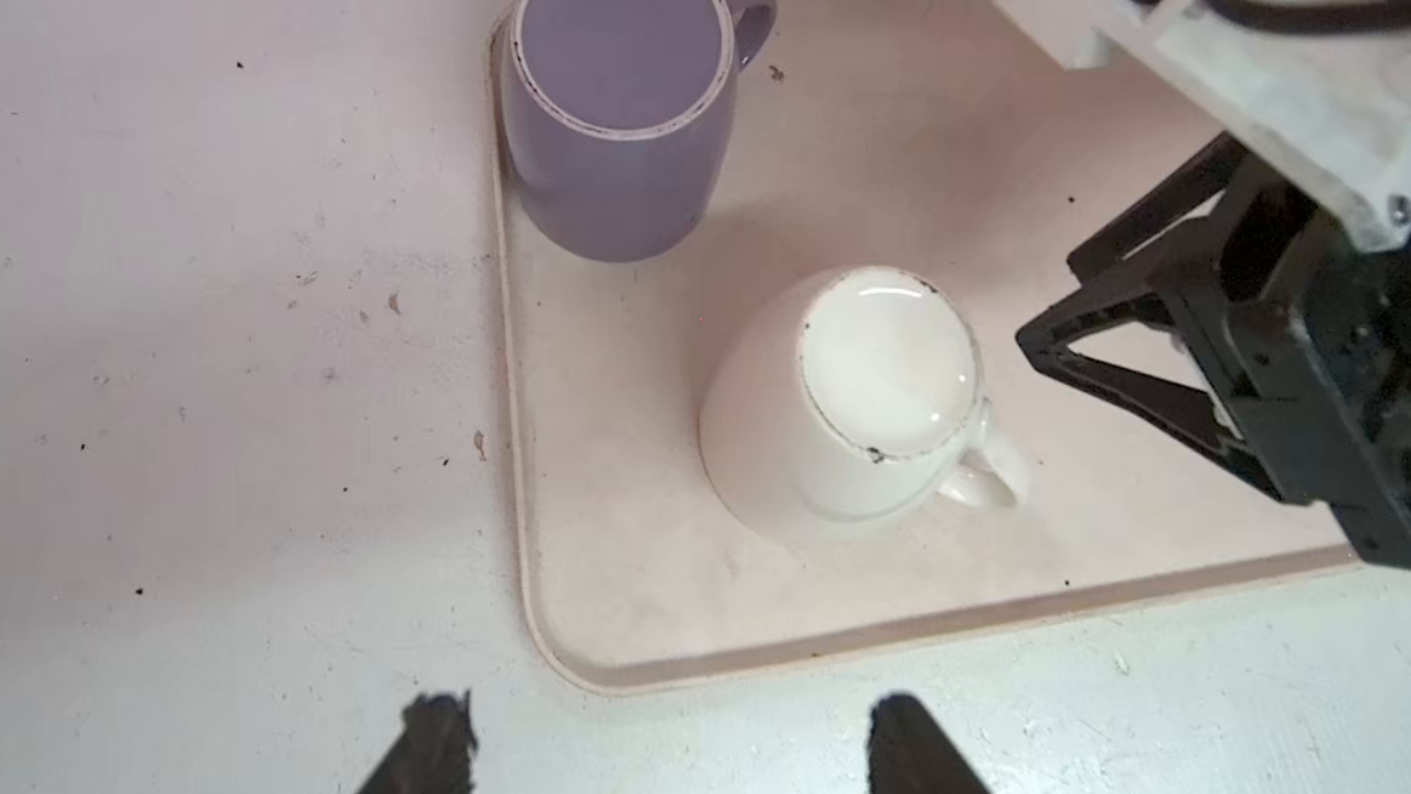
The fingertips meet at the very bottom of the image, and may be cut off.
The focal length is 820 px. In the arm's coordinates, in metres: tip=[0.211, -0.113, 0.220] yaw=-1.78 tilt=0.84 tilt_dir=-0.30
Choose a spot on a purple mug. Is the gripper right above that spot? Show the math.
Purple mug: pixel (616, 126)
Where the gripper would land: (603, 668)
Error right in the image ~ -0.002 m
Error up in the image ~ 0.150 m
Image right, in the arm's axes = (cos(yaw), sin(yaw)) = (cos(-1.78), sin(-1.78)) = (-0.208, -0.978)
Image up, in the arm's axes = (-sin(yaw), cos(yaw)) = (0.978, -0.208)
Move = error right * image right + error up * image up = -0.002 * (-0.208, -0.978) + 0.150 * (0.978, -0.208) = (0.147, -0.029) m
New position = tip + move = (0.211, -0.113) + (0.147, -0.029) = (0.358, -0.142) m
Distance to move = sqrt(0.147**2 + (-0.029)**2) = 0.150 m
Lined up (within 0.02 m)? 0.150 >= 0.02, so no
